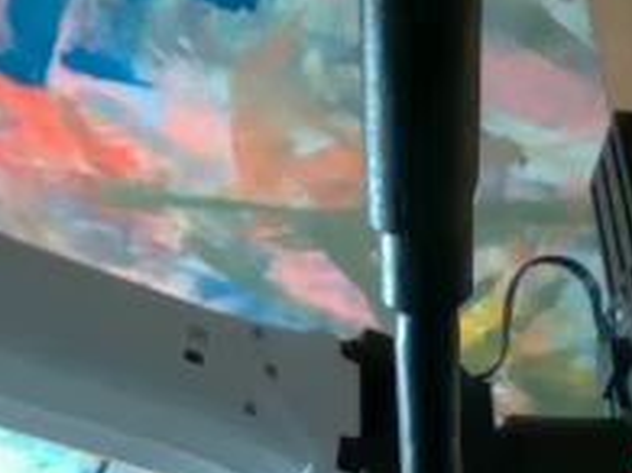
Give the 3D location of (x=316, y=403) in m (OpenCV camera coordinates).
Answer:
(0.001, 0.061, 0.384)

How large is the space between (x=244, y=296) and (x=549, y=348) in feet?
1.26

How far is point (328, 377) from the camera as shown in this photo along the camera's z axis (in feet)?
1.28

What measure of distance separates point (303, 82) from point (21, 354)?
2.345ft

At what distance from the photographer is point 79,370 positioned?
1.154 ft

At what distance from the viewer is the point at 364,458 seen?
38.3cm

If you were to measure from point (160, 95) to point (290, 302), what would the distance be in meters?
0.35

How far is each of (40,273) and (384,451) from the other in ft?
0.45

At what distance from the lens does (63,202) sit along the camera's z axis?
1.20 m

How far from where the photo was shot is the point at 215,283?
1288 millimetres

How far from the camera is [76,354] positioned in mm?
352

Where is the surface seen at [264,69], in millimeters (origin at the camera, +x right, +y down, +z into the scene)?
(-47, -161, 1023)

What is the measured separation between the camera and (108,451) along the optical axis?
1.219ft

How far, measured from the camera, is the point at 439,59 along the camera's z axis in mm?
81

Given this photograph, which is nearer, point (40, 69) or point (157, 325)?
point (157, 325)

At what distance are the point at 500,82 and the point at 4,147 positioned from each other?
1.726 feet

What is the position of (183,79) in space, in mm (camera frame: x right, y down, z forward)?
(-127, -154, 1044)

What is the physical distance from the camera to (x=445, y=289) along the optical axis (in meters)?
0.09

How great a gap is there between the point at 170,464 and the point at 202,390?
0.03 m
